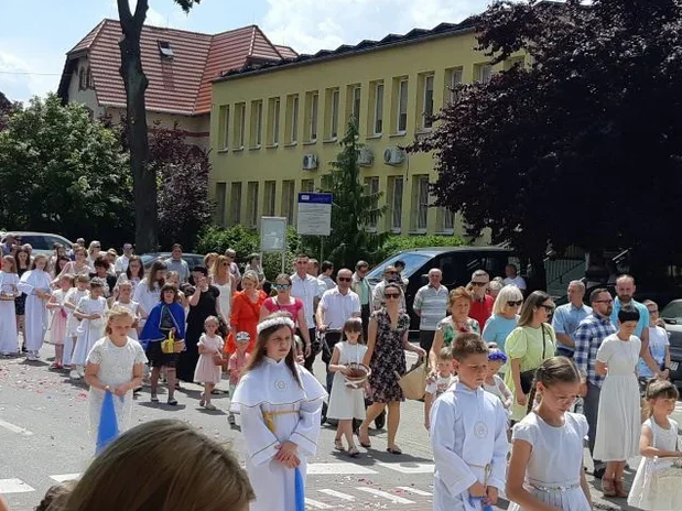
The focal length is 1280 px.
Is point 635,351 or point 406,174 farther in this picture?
point 406,174

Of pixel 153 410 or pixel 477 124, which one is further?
pixel 477 124

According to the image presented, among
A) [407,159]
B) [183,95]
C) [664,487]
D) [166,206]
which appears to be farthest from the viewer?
[183,95]

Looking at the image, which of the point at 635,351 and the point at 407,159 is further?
the point at 407,159

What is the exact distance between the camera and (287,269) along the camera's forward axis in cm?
3918

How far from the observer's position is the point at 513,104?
29420 mm

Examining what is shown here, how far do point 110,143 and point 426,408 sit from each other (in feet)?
133

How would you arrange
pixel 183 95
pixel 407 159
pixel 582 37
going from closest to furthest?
pixel 582 37, pixel 407 159, pixel 183 95

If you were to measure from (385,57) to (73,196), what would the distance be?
1406 centimetres

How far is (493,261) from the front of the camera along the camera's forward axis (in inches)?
1197

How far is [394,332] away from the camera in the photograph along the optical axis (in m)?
15.0

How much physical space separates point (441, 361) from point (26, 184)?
135 ft

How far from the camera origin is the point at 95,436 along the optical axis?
11280mm

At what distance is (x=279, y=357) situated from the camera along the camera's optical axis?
8298 mm

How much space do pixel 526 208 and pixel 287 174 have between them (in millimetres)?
24281

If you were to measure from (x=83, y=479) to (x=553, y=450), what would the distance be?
15.9 feet

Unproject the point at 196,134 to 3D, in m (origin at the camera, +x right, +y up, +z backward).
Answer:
(-7.16, 5.98, -63.81)

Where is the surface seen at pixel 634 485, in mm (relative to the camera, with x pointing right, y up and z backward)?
(2225, -1744, -9714)

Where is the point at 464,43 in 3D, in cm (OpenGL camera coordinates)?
(393, 676, -4091)

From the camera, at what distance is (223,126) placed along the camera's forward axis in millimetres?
56070

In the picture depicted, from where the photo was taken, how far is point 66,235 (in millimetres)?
50850

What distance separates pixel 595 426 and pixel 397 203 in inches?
1250

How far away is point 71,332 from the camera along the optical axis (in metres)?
21.0
